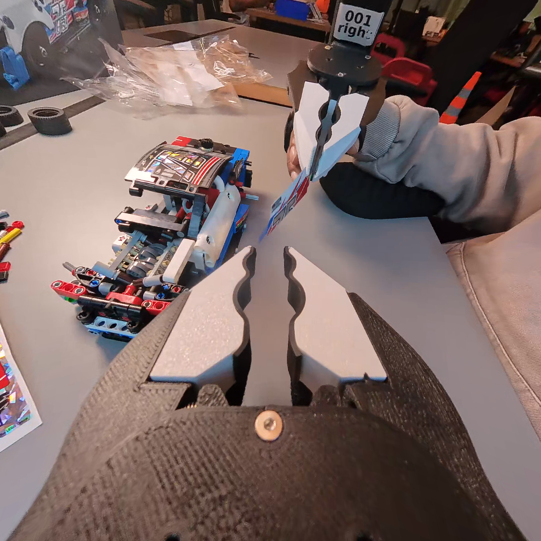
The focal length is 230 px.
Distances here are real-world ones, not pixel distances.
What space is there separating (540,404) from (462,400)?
5.5 centimetres

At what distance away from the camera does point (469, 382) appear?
183 mm

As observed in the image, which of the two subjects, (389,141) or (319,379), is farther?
(389,141)

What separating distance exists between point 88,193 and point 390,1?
1.140ft

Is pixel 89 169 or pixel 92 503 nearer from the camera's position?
pixel 92 503

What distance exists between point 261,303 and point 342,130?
0.164 metres

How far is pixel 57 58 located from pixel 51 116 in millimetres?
169

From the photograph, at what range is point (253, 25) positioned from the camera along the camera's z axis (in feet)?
6.988

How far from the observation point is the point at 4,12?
0.327 metres

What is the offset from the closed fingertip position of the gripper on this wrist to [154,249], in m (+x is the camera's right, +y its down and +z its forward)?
(-0.094, -0.002, 0.031)

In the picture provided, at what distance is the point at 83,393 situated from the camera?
0.143 metres

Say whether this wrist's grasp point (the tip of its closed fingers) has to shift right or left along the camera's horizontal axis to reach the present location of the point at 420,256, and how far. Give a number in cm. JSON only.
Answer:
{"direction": "right", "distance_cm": 18.1}

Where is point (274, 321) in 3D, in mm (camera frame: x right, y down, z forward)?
(3, 43, 194)

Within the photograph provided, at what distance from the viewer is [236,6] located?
6.307 ft

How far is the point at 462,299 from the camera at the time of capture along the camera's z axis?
23.8cm

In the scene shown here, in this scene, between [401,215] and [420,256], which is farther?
[401,215]

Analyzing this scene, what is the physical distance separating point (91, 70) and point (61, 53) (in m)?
0.057

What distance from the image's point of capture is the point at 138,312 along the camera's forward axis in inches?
5.82

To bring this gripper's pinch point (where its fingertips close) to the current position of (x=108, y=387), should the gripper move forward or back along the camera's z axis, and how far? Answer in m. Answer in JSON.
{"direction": "back", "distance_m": 0.092}

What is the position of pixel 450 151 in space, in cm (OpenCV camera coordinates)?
(24.0, -15.8, 30.2)

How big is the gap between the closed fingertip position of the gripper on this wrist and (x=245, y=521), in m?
0.128

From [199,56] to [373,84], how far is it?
49.1 cm

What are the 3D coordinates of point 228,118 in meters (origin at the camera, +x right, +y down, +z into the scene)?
(-0.086, -0.313, 0.467)

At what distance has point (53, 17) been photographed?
37.8 centimetres

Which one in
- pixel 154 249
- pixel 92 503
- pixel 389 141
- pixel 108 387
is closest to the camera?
pixel 92 503

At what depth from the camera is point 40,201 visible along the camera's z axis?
0.800 feet

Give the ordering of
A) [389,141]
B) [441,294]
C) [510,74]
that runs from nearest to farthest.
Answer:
[441,294], [389,141], [510,74]
